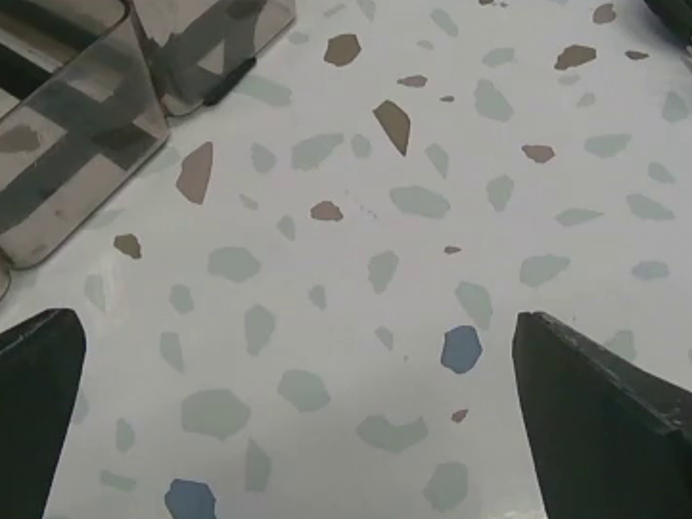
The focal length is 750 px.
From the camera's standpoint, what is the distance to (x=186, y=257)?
247 mm

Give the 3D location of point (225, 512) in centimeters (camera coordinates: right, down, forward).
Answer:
(-3.3, 6.8, 20.5)

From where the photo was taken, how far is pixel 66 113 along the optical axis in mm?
220

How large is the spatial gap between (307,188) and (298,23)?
85 millimetres

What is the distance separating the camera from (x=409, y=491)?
205mm

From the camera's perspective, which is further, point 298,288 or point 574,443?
point 298,288

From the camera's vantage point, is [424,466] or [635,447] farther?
[424,466]

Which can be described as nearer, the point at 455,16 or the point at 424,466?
the point at 424,466

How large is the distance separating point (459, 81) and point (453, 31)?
0.028m

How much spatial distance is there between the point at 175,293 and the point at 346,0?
14.9 centimetres

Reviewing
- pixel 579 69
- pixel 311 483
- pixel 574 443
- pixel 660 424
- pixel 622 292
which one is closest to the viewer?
pixel 660 424

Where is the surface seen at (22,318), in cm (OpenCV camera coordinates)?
(-10.3, 1.9, 23.8)

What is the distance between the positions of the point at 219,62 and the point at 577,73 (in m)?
0.136

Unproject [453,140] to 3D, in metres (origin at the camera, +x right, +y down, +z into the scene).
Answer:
(0.039, -0.043, 0.268)

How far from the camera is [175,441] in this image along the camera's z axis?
0.706 feet

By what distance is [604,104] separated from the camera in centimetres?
27.3

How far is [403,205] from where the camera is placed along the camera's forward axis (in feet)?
0.833

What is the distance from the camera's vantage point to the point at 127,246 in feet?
0.822

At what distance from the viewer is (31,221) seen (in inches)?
9.15

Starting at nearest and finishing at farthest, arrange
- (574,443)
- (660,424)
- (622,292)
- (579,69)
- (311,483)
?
(660,424)
(574,443)
(311,483)
(622,292)
(579,69)

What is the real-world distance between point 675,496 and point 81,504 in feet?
0.556

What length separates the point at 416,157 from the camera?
0.867 feet

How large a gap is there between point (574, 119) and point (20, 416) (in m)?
0.216
